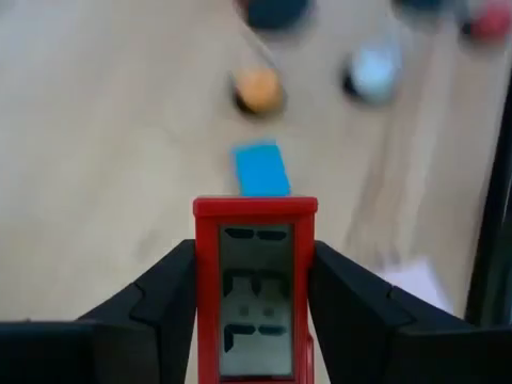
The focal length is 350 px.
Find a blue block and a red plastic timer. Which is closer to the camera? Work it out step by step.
Blue block: at (260, 170), depth ≈ 26.7 cm
Red plastic timer: at (253, 230), depth ≈ 9.7 cm
Depths: 9.7 < 26.7
Closer: red plastic timer
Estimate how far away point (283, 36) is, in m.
0.330
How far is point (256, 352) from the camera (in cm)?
9.7
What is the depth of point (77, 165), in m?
0.282
